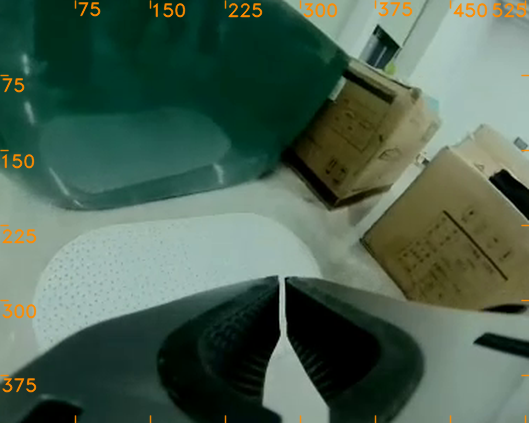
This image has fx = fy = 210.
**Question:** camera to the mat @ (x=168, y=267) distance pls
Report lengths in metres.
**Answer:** 0.490

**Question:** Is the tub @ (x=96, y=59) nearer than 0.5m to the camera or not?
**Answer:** yep

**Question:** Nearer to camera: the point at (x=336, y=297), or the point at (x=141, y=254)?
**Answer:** point at (x=336, y=297)

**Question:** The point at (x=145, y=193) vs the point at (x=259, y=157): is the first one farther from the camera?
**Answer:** nope

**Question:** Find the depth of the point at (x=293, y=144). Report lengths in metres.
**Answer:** 0.984

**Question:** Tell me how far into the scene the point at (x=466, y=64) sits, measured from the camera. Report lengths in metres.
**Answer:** 1.882

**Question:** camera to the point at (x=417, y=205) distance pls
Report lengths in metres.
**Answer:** 0.613

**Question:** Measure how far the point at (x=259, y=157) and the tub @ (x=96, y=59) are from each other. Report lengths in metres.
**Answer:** 0.525

